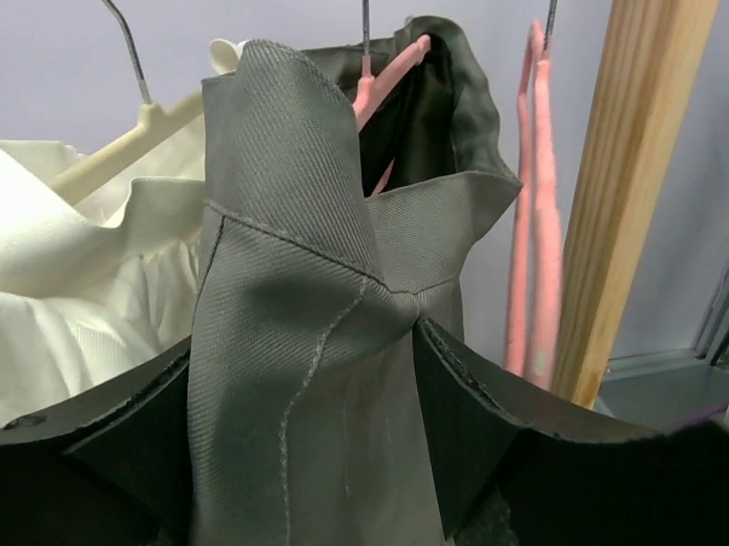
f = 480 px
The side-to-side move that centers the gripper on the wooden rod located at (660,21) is 14.0 cm right.
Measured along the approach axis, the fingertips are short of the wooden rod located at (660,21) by 13.1 cm.
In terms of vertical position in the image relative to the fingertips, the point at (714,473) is further down.
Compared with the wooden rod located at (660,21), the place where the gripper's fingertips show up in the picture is lower.
